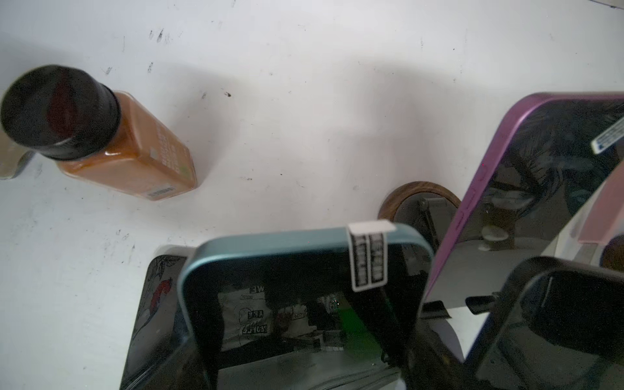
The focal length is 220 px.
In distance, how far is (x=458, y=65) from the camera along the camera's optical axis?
25.4 centimetres

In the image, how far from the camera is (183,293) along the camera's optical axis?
5.8 centimetres

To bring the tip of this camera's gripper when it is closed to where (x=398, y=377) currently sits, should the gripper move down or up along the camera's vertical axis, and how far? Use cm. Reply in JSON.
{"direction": "down", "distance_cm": 2.2}

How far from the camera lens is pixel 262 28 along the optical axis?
0.245 meters

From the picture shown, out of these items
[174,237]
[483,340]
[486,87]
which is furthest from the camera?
[486,87]

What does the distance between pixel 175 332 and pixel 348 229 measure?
0.186 m

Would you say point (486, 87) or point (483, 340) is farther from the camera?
point (486, 87)

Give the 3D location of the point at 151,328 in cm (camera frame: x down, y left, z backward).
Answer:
(10.0, 12.4, -17.0)

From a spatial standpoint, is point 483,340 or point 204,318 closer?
point 204,318

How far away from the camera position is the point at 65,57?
221 millimetres

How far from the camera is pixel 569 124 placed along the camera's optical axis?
9.2 centimetres

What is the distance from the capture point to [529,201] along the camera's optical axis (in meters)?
0.113

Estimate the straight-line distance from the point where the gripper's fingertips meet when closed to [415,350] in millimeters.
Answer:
41

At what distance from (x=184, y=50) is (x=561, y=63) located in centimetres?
44.0

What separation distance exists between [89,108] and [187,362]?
114 mm

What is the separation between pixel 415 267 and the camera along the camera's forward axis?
0.067 meters

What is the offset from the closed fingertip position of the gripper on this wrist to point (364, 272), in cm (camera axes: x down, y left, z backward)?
(-2.8, -1.6, 3.0)

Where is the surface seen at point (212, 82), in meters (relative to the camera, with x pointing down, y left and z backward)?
(-0.104, 0.101, -0.227)

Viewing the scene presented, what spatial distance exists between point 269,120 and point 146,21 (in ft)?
0.562

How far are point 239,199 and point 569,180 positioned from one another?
217 mm

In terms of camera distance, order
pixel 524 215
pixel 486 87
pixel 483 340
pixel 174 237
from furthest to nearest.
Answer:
pixel 486 87
pixel 174 237
pixel 524 215
pixel 483 340

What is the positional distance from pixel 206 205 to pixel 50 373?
0.523ft

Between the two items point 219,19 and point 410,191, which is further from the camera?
point 219,19

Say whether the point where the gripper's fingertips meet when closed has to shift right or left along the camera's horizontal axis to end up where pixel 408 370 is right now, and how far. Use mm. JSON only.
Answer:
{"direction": "right", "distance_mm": 39}

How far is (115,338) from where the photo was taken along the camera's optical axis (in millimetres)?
174

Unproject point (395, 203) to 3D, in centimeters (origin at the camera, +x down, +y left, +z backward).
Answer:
(1.2, -7.9, -20.5)

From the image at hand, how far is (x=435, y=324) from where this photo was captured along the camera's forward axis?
0.630ft
